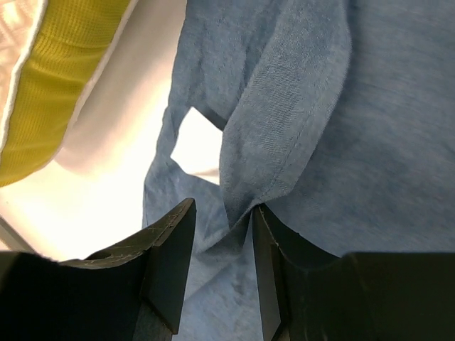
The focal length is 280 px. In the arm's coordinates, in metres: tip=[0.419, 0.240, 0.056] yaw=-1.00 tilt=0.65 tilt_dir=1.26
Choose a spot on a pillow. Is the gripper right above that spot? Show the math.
Pillow: pixel (57, 42)
Spot straight below the gripper: (236, 192)
Offset right in the image ~ -0.069 m
Offset up in the image ~ 0.079 m
Image right, in the arm's axes = (cos(yaw), sin(yaw)) = (cos(-1.00), sin(-1.00)) = (0.540, -0.841)
Image up, in the arm's axes = (-sin(yaw), cos(yaw)) = (0.841, 0.540)
Move = offset right * image right + offset up * image up = -0.069 * (0.540, -0.841) + 0.079 * (0.841, 0.540) = (0.029, 0.101) m
Target = tip + move = (0.419, 0.240) + (0.029, 0.101) = (0.448, 0.341) m
Distance to move = sqrt(0.029**2 + 0.101**2) = 0.105 m
Lined up (within 0.02 m)? 0.105 >= 0.02, so no
